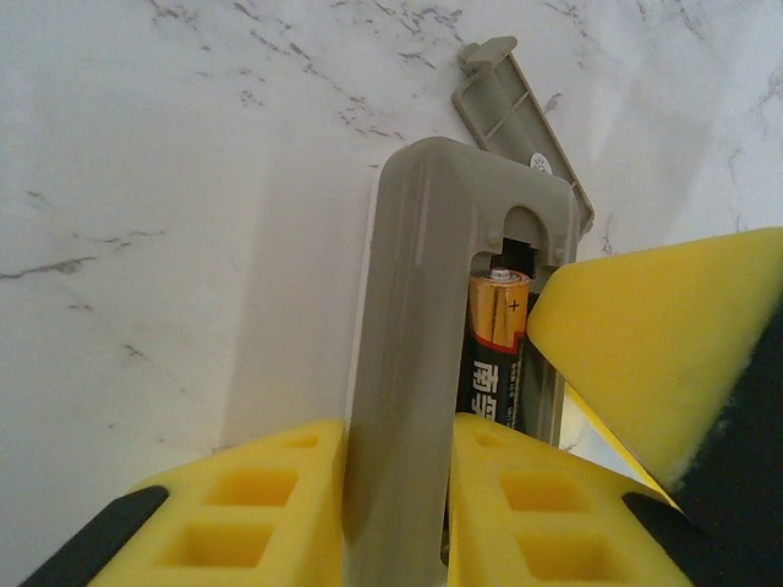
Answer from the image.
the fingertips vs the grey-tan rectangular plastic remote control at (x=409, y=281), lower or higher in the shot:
lower
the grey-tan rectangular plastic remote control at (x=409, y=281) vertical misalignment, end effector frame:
up by 3.2 cm
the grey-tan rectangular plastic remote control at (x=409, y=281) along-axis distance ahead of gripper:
0.7 cm
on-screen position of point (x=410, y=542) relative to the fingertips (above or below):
below
